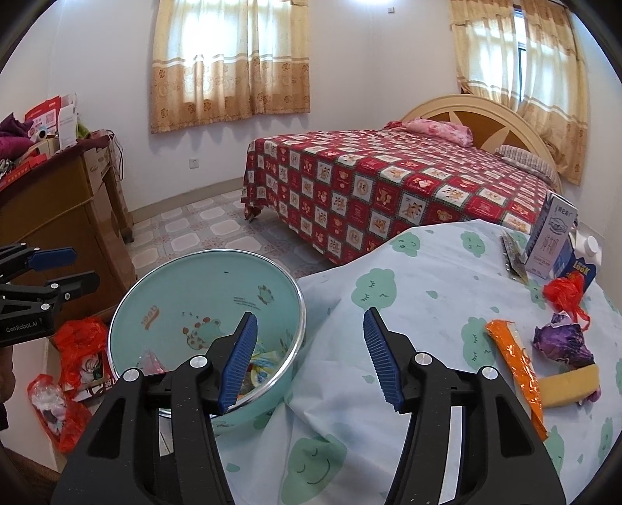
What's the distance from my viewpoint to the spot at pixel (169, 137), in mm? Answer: 1554 mm
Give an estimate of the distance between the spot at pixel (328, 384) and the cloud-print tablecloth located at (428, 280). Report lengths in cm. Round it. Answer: 16 cm
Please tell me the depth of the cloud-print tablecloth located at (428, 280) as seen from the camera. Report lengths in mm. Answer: 242 mm
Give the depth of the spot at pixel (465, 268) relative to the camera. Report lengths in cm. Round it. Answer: 26 cm
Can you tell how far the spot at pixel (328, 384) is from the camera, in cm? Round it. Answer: 15 cm
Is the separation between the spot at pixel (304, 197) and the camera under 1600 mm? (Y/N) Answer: Y
